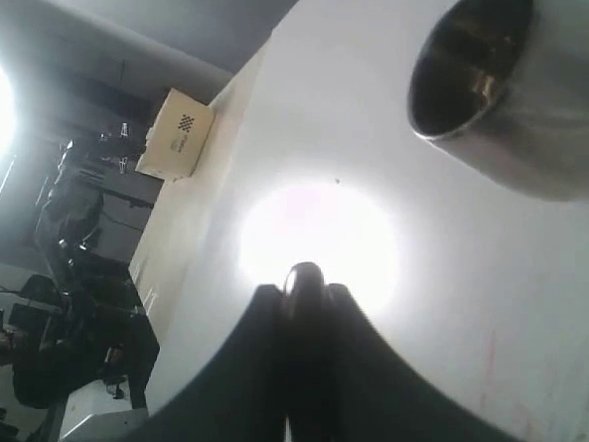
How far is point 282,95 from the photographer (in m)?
0.785

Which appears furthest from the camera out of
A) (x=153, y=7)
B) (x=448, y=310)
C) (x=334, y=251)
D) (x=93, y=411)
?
(x=153, y=7)

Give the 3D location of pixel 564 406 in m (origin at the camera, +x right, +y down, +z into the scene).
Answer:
(0.101, 0.069, 0.190)

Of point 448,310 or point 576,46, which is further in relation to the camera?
point 448,310

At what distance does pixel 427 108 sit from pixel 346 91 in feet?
1.099

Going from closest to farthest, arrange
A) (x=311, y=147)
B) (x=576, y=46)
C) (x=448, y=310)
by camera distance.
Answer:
1. (x=576, y=46)
2. (x=448, y=310)
3. (x=311, y=147)

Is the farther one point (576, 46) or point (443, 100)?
point (443, 100)

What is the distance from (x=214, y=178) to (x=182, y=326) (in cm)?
37.8

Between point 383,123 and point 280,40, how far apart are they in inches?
26.13

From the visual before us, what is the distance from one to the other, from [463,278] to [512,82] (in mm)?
127

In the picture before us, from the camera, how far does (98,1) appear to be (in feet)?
5.470

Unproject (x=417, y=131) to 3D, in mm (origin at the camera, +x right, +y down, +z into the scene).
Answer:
(49, -36, 196)

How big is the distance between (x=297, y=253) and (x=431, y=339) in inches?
8.68

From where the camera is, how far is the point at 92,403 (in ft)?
4.206

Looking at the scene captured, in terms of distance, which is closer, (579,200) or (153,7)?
(579,200)

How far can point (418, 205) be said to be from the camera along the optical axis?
12.73 inches

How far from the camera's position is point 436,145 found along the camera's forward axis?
0.611 feet

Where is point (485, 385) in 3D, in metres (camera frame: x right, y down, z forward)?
(0.085, 0.073, 0.225)

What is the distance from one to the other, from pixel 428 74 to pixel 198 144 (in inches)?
52.86

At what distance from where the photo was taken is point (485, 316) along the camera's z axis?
240 millimetres

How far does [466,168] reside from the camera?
11.61 inches

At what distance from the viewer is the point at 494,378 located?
0.730 feet

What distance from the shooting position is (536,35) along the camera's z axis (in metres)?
0.160
